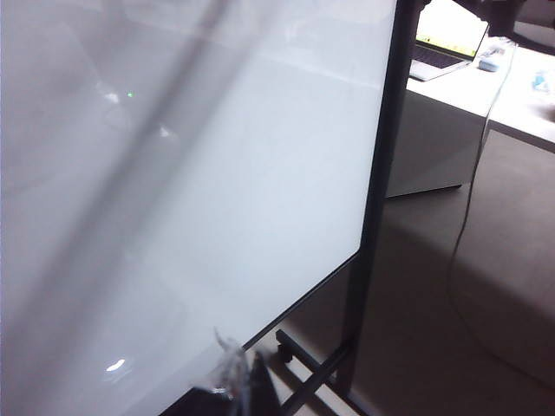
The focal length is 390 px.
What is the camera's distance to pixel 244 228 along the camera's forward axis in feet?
1.496

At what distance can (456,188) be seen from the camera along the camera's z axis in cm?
197.7

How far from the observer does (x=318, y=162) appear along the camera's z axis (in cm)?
50.3

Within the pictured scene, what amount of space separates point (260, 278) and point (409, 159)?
140.3 cm

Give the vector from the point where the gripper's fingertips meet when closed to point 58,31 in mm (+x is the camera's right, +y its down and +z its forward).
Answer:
(-128, -146, 145)

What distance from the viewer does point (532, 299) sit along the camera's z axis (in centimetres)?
145.4

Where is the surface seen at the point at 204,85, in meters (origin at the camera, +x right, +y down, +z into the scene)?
(-0.067, -0.103, 0.329)

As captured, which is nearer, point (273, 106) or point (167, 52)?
point (167, 52)

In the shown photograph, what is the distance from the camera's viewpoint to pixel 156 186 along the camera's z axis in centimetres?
34.1

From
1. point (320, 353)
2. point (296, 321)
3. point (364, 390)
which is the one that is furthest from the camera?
point (296, 321)

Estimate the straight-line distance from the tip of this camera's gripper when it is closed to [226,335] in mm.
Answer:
464

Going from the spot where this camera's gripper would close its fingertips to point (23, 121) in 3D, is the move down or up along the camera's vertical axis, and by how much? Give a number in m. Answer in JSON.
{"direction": "up", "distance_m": 0.093}

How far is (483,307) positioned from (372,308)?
1.307 feet

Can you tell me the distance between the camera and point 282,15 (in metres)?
0.355

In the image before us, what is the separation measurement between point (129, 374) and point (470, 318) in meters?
1.287

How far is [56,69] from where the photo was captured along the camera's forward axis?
0.248 m

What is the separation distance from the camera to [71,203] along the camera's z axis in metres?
0.294

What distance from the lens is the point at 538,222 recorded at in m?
1.772

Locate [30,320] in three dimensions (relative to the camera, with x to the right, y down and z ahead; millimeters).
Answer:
(-202, 89, 314)

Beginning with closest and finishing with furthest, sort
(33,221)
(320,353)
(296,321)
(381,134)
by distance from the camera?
(33,221)
(381,134)
(320,353)
(296,321)

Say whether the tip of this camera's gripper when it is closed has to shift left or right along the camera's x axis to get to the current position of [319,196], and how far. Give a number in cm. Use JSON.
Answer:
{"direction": "right", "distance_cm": 5.7}

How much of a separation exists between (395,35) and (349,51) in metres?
0.090

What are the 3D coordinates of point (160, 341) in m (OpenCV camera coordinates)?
(-0.138, 0.148, 0.441)

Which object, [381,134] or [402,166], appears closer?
[381,134]

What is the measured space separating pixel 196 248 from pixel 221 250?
3.9cm

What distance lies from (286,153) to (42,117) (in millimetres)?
250

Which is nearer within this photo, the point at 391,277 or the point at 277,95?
the point at 277,95
